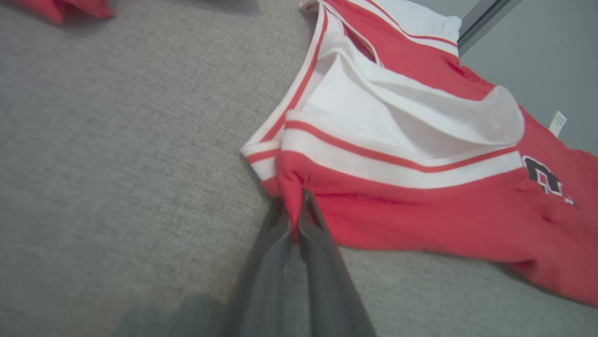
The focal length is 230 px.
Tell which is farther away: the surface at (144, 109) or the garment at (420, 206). the garment at (420, 206)
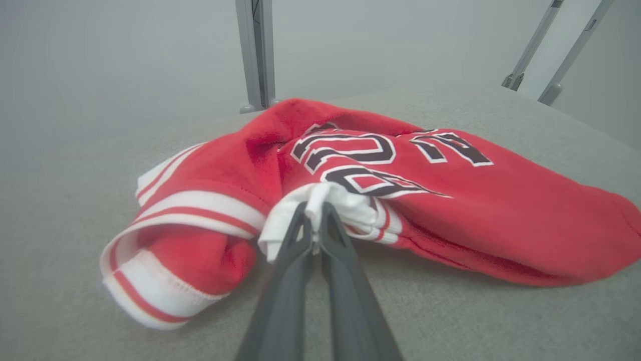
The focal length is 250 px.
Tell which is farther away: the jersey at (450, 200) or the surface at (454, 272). the surface at (454, 272)
